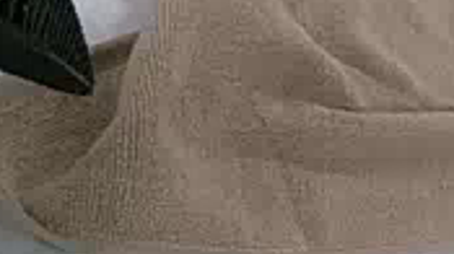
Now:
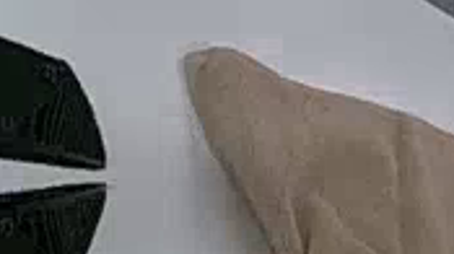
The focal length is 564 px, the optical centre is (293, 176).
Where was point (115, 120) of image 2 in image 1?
out of view
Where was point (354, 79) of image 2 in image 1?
out of view
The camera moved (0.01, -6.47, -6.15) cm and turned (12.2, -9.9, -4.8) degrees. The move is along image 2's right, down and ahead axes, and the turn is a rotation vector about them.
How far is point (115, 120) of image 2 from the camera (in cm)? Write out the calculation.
Match in image 1: out of view, so can't triangulate
Estimated depth: about 34.0 cm
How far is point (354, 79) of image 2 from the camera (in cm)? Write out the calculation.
Match in image 1: out of view, so can't triangulate
Estimated depth: about 48.2 cm
